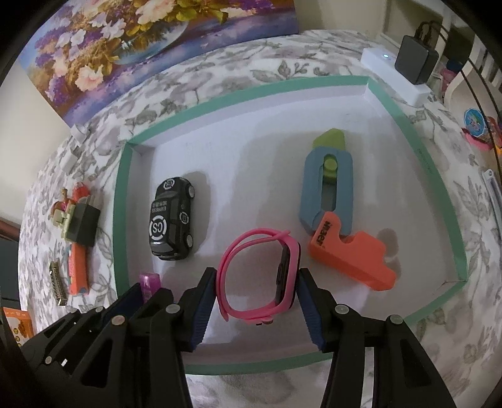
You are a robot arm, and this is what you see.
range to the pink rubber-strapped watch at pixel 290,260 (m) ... 0.113
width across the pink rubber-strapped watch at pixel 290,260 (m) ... 0.048
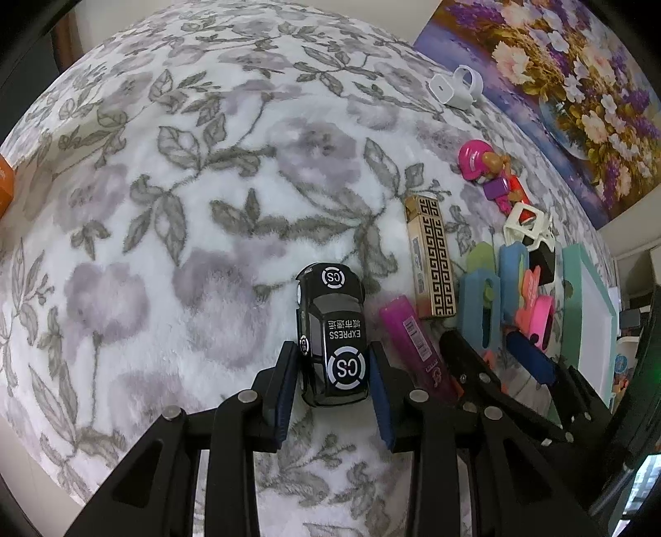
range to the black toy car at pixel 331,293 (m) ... 0.116
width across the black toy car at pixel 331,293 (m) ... 0.030
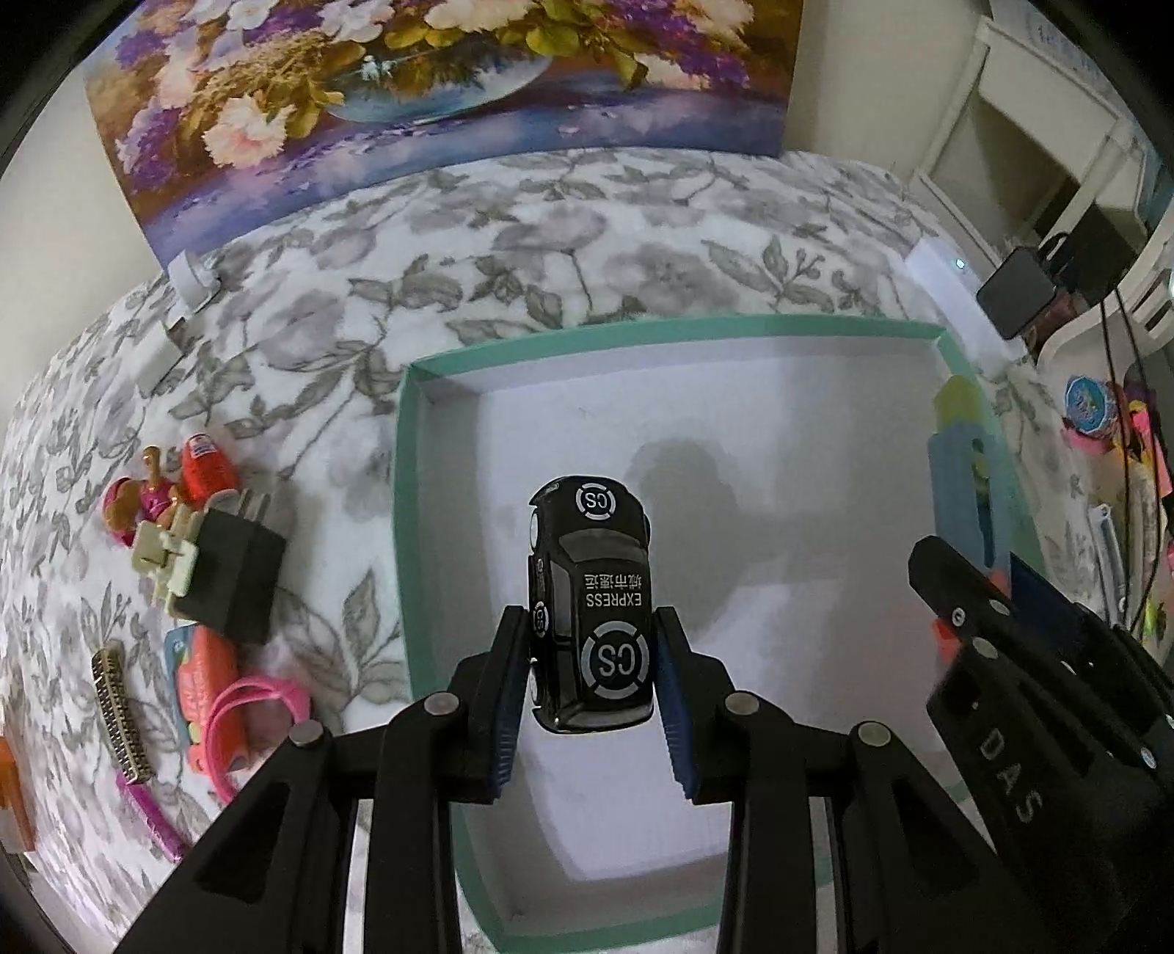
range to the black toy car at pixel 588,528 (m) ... 0.115
